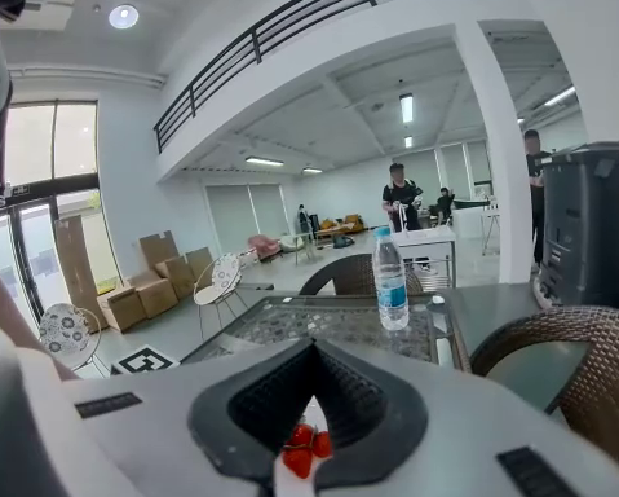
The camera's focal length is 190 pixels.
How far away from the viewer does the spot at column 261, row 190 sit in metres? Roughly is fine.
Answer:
5.7
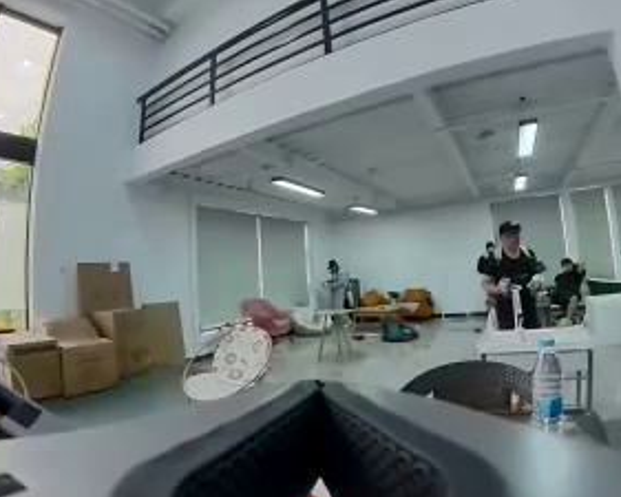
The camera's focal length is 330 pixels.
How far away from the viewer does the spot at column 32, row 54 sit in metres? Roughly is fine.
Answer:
2.9
